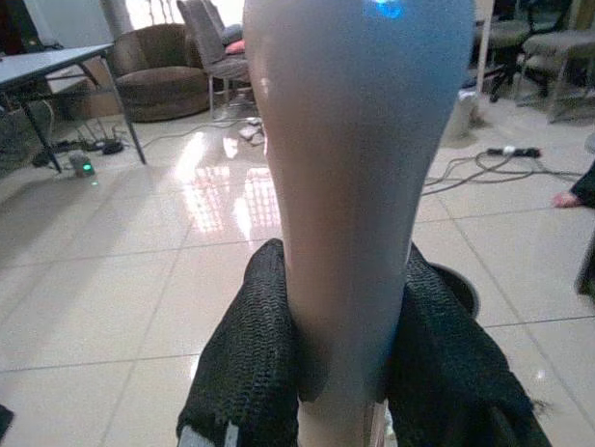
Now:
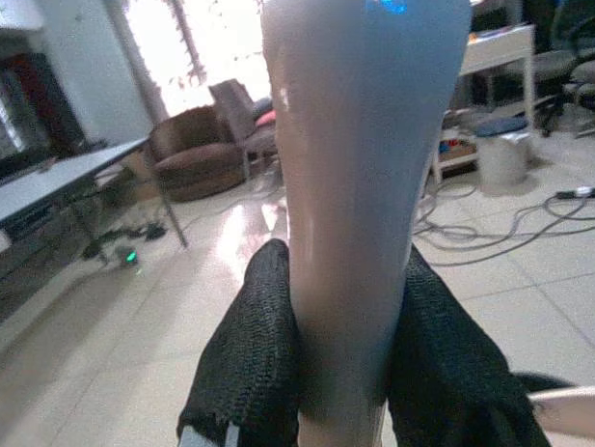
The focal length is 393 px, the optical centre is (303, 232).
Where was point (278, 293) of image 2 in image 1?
on the gripper
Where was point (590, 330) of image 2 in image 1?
[485, 255]
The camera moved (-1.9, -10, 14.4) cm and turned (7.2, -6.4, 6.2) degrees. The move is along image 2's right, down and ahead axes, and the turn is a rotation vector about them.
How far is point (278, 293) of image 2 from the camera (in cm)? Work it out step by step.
Match in image 1: it moves with the camera, so can't triangulate
Depth by eye ≈ 7.2 cm
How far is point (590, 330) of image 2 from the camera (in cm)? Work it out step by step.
Match in image 1: (485, 255)
Lens distortion: small
Corrected for the turn = (485, 255) rotated by (-7.2, 6.4, -6.2) degrees = (549, 284)
Disparity in y = 284 - 330 = -46 px
Pixels from centre = 284 - 232 = 52 px
Depth = (focal length × move down - pixels from centre × move ahead) / disparity = (393 × (-10) - 52 × 14.4) / (-46) = (-3930 - 748.8) / (-46) = -4678.8 / (-46) = 101.7 cm
